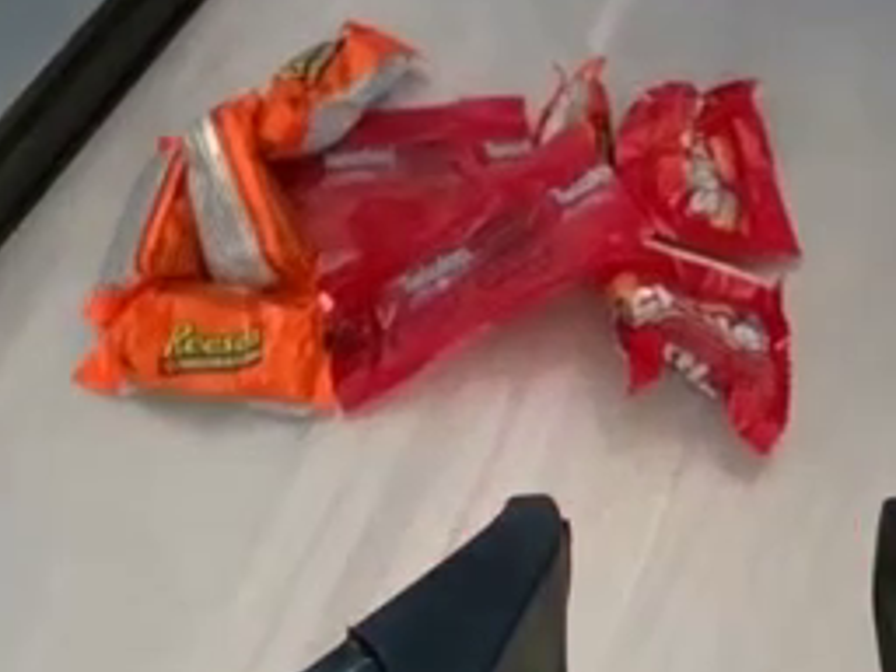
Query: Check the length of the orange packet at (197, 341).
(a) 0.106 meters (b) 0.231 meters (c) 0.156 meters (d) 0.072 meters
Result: (d) 0.072 meters
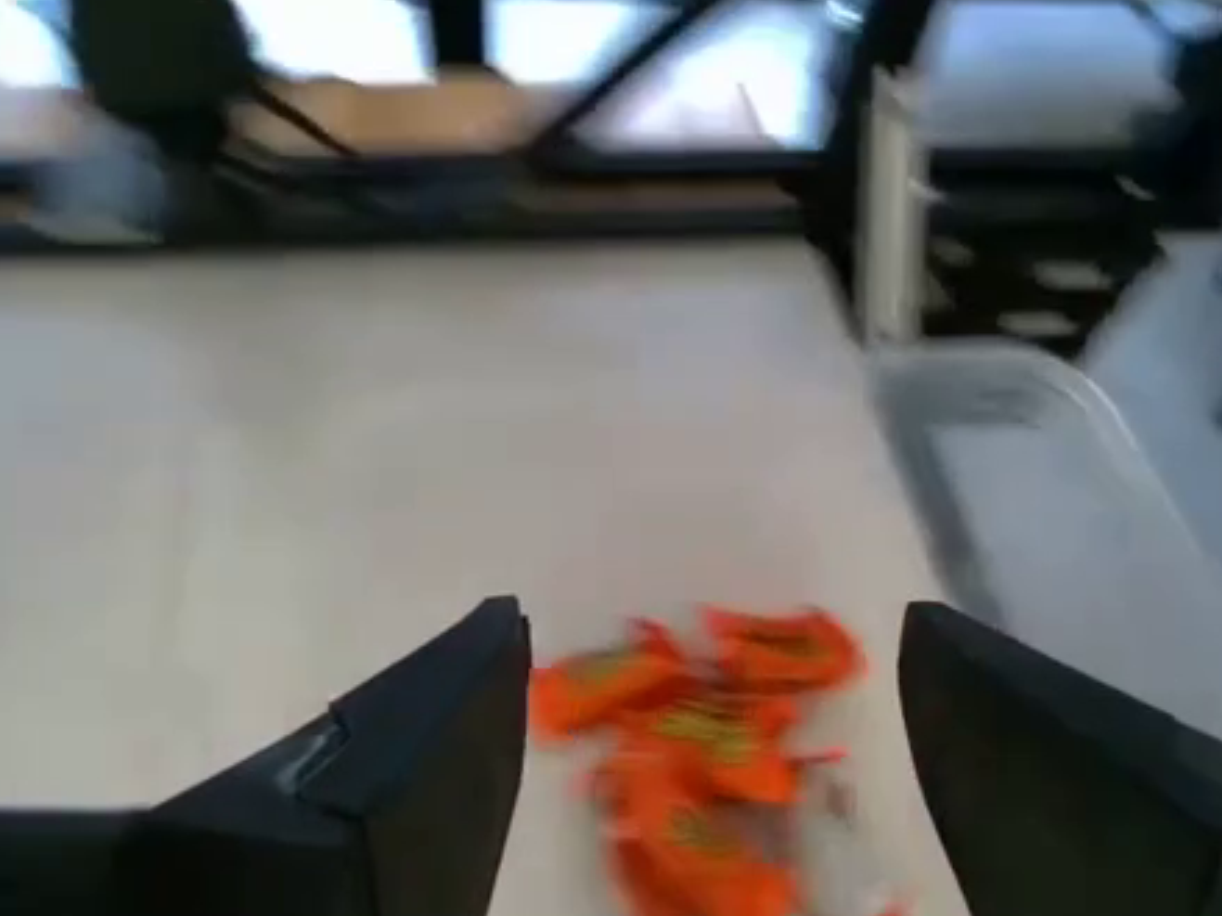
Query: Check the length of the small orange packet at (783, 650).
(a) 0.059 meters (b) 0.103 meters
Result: (a) 0.059 meters
